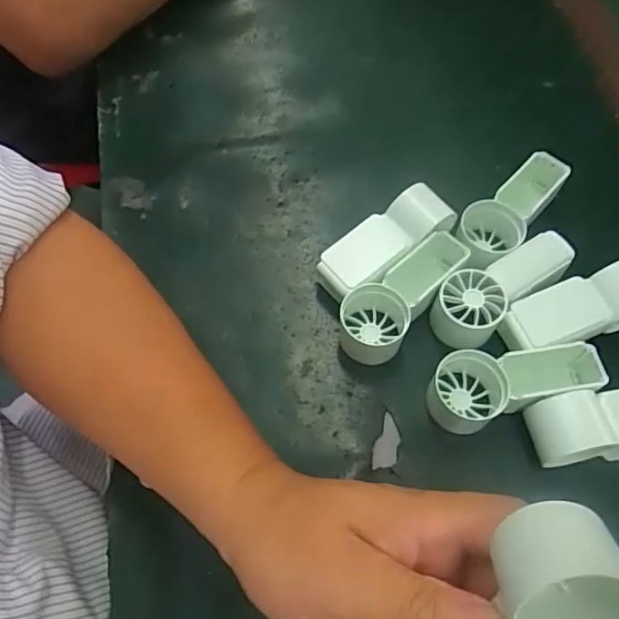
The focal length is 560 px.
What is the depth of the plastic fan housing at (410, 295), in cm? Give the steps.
Endpoints: (445, 230), (349, 358)
Real size ≈ 9.8 cm
Size in pixels = √((445 - 349)² + (358 - 230)²) = 160 px
Depth = focal length · real size / size in pixels = 560 · 9.8 / 160 = 34.3 cm
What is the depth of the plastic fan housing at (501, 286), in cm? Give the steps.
Endpoints: (435, 336), (556, 232)
Real size ≈ 9.7 cm
Size in pixels = √((556 - 435)² + (336 - 232)²) = 160 px
Depth = focal length · real size / size in pixels = 560 · 9.7 / 160 = 34.0 cm
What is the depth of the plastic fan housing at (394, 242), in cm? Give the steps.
Endpoints: (322, 287), (444, 201)
Real size ≈ 9.4 cm
Size in pixels = √((444 - 322)² + (287 - 201)²) = 149 px
Depth = focal length · real size / size in pixels = 560 · 9.4 / 149 = 35.3 cm
